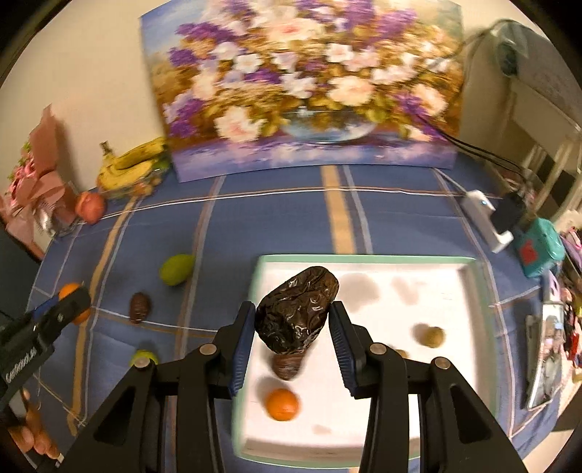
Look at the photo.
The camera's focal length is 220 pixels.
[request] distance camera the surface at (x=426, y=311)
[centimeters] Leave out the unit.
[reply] 22.7
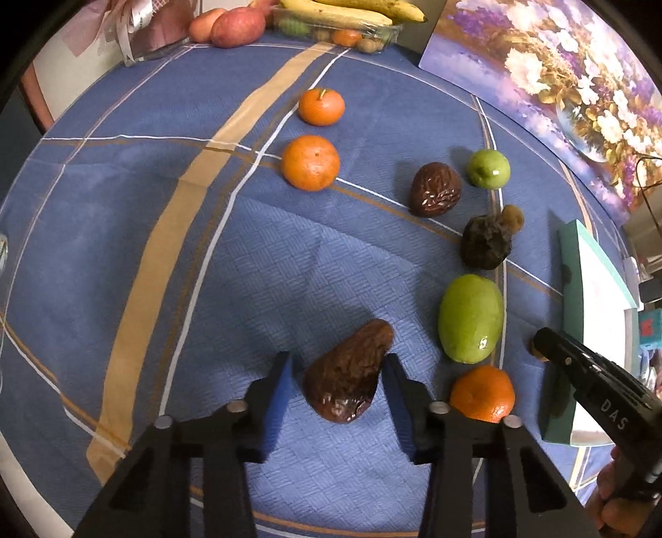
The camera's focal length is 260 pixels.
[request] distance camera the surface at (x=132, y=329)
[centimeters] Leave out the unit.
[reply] 11.1
